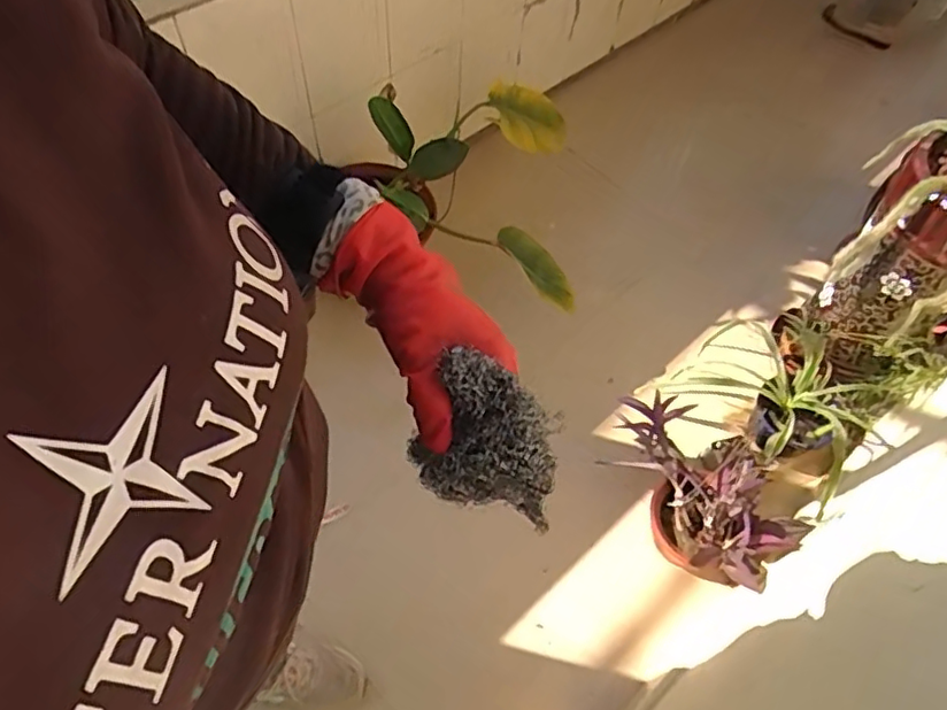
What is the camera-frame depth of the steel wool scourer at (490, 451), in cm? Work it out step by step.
Opposite edges: (407, 442), (553, 489)
Real size parallel to the image plane ≈ 9.0 cm
Size in the image = √((553 − 407)² + (489 − 442)²) = 153 px
Focal length ≈ 680 px
Depth = focal length × real size / size in the image = 680 × 9.0 / 153 = 40.0 cm
